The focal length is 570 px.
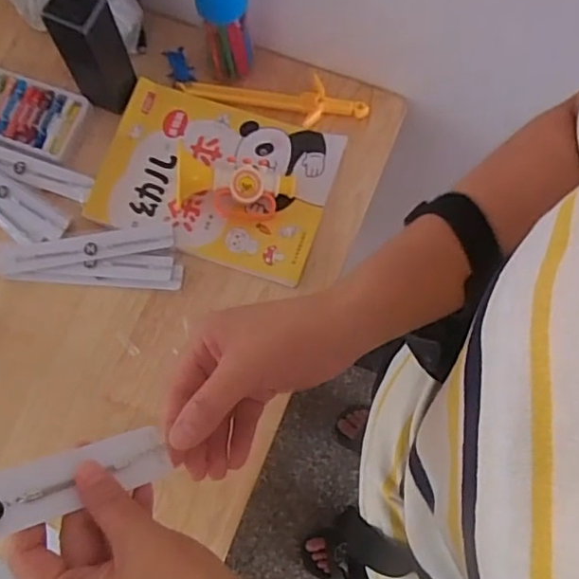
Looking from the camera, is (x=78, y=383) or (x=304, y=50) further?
(x=304, y=50)

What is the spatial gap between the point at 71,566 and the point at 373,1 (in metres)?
0.57

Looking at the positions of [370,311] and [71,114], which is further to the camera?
[71,114]

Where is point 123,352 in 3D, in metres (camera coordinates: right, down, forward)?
(-0.185, 0.074, 0.623)

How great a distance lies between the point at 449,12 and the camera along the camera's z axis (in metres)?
0.59

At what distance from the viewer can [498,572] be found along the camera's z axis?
0.21 metres

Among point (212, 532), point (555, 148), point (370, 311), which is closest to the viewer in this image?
point (370, 311)

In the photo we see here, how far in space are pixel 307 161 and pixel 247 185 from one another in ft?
0.26

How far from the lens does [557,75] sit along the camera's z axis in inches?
23.53

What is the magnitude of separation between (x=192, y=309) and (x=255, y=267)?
8.4 cm

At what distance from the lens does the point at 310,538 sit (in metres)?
1.15

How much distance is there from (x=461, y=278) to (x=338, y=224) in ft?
1.06

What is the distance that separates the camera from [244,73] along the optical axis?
723 millimetres

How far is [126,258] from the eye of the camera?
25.53 inches

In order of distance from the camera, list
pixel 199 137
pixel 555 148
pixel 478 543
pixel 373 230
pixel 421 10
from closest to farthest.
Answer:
pixel 478 543 → pixel 555 148 → pixel 421 10 → pixel 199 137 → pixel 373 230

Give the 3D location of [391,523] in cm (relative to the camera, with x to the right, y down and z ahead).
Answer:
(7.8, 18.1, 41.3)

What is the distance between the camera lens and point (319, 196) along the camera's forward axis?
67.2 cm

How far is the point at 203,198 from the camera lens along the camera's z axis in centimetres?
66.7

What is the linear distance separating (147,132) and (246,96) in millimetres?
123

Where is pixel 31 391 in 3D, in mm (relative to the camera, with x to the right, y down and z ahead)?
(-282, 115, 601)

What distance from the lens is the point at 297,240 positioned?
65.3 cm

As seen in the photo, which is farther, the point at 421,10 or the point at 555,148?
the point at 421,10

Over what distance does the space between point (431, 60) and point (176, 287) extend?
1.156 ft
